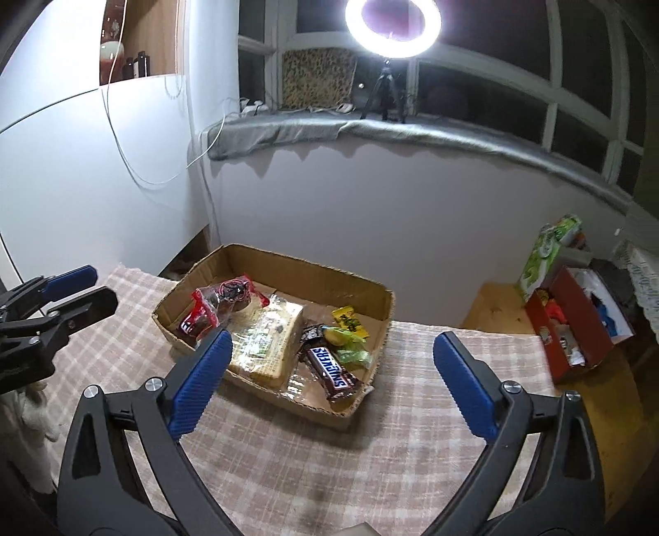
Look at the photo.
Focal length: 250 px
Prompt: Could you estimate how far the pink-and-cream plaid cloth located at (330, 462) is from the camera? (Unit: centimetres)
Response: About 18.6cm.

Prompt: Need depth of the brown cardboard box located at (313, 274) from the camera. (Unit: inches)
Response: About 13.1in.

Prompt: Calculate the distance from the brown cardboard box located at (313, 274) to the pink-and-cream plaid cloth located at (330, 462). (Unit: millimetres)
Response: About 228mm.

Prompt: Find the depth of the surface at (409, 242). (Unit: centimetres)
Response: About 71.8cm.

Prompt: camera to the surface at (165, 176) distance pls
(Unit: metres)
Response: About 0.559m.

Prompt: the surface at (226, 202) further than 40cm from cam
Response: Yes.

